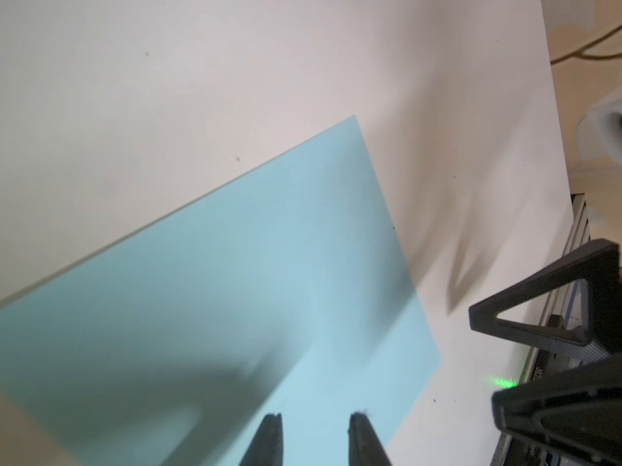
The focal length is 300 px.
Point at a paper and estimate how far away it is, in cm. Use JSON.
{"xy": [215, 274], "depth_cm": 9.7}
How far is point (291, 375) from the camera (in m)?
0.118
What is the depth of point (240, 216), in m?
0.101
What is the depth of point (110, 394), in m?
0.081
